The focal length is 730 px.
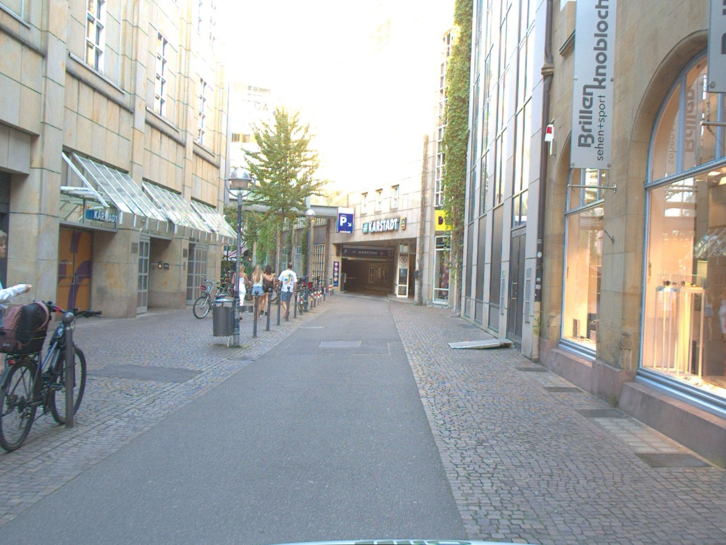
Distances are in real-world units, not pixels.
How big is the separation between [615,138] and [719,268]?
95.1 inches

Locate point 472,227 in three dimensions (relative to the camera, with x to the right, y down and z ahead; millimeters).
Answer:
(3669, -1433, 24436)

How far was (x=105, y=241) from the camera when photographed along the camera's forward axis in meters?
20.4

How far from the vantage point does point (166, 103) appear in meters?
24.0

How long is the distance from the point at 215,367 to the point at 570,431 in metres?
6.70

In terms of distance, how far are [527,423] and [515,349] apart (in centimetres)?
747

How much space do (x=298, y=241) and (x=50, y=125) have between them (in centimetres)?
4465

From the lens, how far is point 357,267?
60.0 metres

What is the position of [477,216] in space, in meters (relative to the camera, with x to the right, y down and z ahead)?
(3.55, -1.64, 22.67)

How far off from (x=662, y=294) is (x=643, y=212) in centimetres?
95

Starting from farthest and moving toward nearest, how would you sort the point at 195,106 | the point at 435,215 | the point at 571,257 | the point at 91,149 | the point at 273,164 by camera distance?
the point at 435,215
the point at 273,164
the point at 195,106
the point at 91,149
the point at 571,257

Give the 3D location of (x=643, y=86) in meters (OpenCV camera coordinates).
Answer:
(3.24, -2.04, 8.39)

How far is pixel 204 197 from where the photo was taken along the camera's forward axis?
28.5 m

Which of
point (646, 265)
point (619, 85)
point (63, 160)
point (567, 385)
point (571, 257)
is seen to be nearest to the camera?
point (646, 265)

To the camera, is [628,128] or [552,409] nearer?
[552,409]

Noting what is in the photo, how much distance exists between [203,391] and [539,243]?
6668mm

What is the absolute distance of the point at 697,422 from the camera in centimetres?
665

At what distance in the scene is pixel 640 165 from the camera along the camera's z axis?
8.59m

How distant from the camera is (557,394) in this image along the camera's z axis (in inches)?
367

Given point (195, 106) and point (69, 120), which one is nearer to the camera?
point (69, 120)

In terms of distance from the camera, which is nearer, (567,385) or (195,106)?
(567,385)

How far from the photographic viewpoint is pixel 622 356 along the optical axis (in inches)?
346

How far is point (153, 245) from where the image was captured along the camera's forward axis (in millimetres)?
25641
